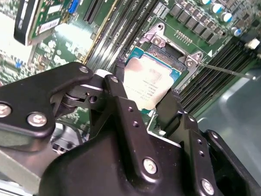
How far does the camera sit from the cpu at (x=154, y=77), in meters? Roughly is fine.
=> 0.14
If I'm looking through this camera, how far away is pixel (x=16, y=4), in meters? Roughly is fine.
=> 0.17
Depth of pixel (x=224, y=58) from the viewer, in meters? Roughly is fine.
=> 0.19
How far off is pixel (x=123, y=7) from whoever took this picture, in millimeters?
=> 170
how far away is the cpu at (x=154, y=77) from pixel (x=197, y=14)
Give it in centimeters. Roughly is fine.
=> 9
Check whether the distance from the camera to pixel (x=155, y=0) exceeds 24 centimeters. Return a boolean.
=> False
